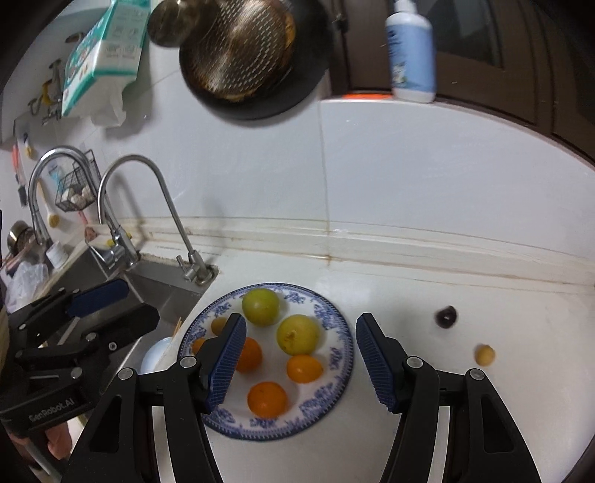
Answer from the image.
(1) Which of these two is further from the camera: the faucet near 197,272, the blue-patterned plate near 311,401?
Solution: My answer is the faucet.
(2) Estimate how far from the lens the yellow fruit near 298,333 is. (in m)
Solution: It's roughly 0.228 metres from the lens.
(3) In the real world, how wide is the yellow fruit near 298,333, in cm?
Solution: I'd put it at 4.5 centimetres.
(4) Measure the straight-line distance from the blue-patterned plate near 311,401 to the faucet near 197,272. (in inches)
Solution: About 11.5 inches.
